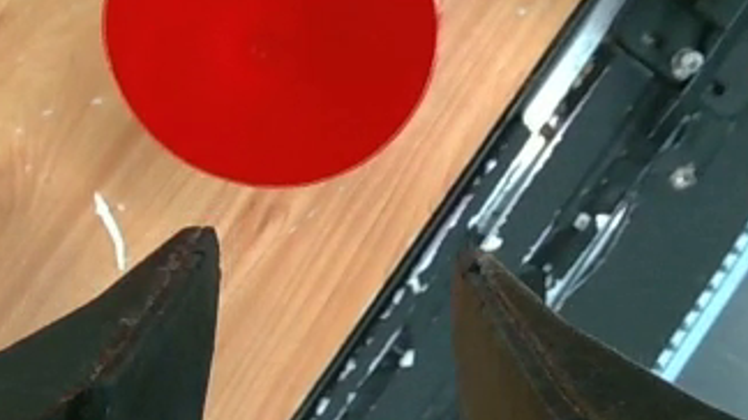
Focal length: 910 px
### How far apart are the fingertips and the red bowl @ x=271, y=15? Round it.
9 centimetres

